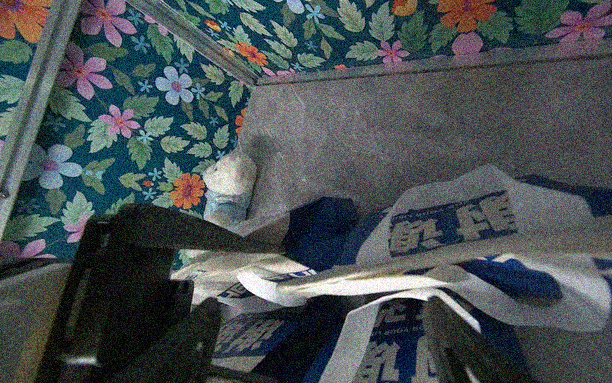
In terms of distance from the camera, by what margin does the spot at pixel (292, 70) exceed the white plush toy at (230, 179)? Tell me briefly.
It's 8.2 cm deeper.

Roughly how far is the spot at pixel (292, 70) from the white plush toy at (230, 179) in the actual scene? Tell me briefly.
Close to 31.8 cm.

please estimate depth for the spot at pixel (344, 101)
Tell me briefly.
It's about 46.5 cm away.

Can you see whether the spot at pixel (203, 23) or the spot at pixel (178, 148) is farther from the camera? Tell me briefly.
That's the spot at pixel (178, 148).

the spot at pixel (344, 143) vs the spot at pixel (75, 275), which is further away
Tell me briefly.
That would be the spot at pixel (344, 143).

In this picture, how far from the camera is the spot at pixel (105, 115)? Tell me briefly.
Somewhere near 46.6 cm.

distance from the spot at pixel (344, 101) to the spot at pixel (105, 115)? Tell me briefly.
Approximately 52.4 cm.

